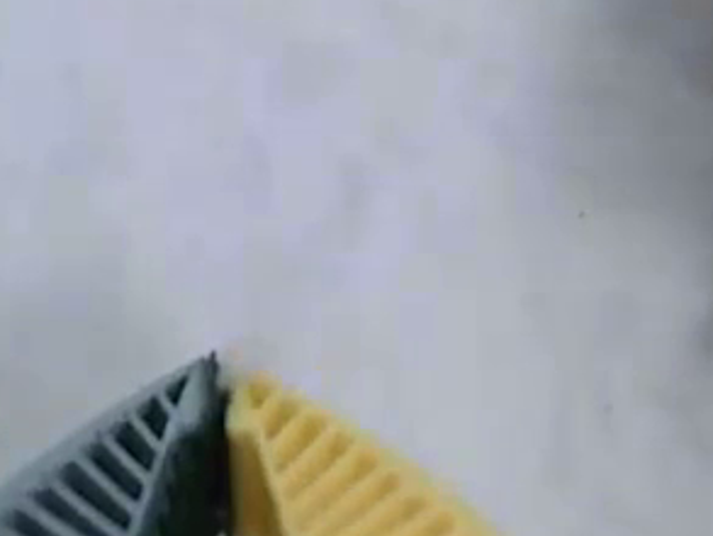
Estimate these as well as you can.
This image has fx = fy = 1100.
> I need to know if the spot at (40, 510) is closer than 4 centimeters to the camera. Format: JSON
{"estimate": false}
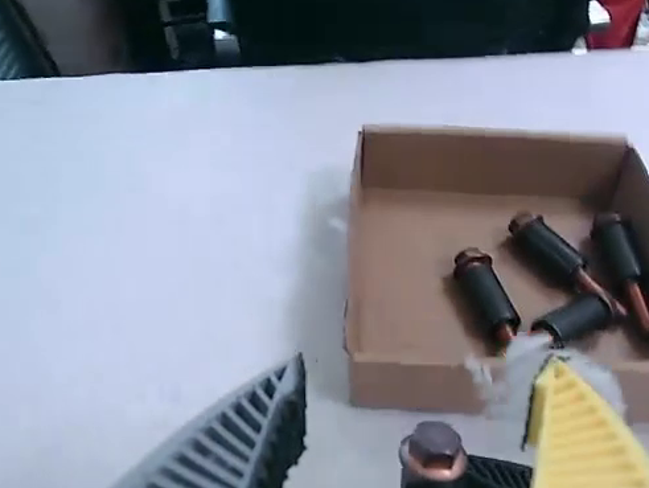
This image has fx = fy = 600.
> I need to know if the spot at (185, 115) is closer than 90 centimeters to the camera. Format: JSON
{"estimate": true}
